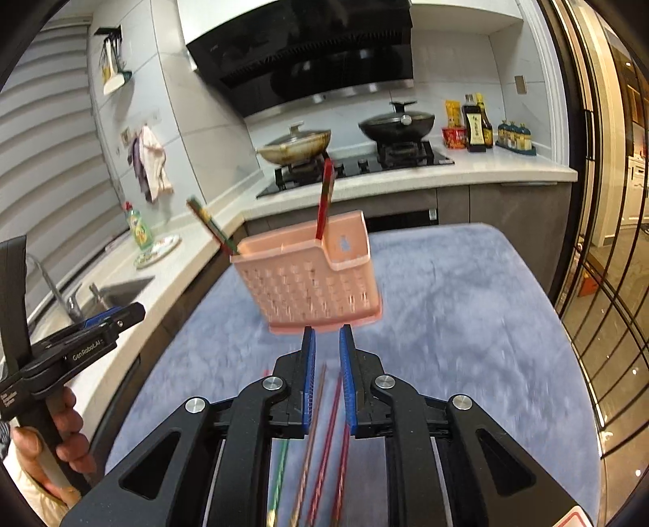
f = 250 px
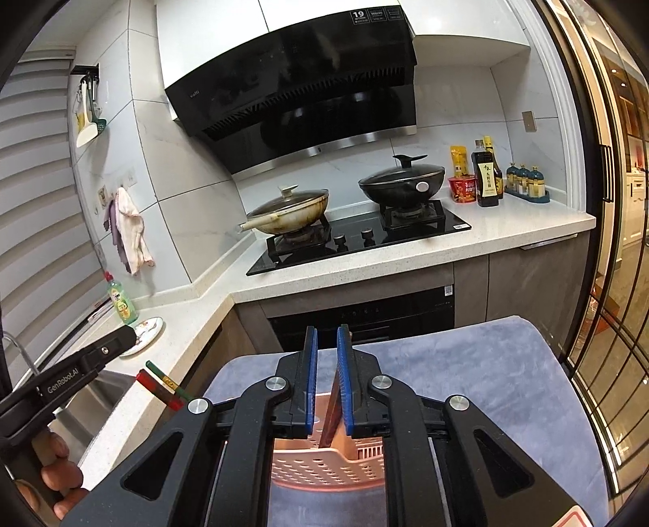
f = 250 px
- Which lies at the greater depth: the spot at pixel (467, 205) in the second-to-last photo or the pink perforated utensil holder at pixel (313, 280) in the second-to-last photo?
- the spot at pixel (467, 205) in the second-to-last photo
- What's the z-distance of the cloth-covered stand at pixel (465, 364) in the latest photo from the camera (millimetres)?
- 348mm
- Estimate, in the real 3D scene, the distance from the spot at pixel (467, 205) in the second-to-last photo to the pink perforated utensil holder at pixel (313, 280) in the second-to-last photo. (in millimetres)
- 684mm
